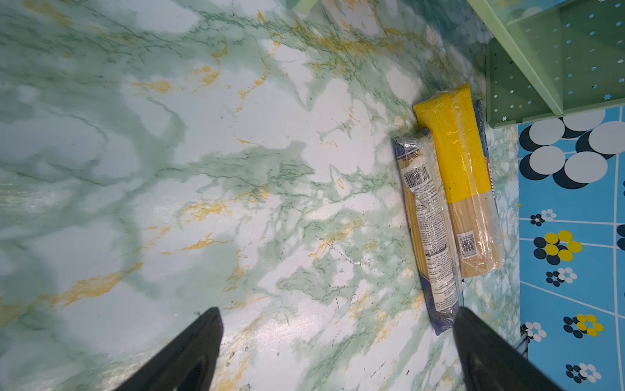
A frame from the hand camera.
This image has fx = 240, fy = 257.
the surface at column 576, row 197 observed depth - 552 mm
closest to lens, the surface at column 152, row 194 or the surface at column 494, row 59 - The surface at column 152, row 194
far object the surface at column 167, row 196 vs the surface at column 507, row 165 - The surface at column 507, row 165
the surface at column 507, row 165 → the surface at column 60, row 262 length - 773 mm
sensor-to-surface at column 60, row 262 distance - 144 mm
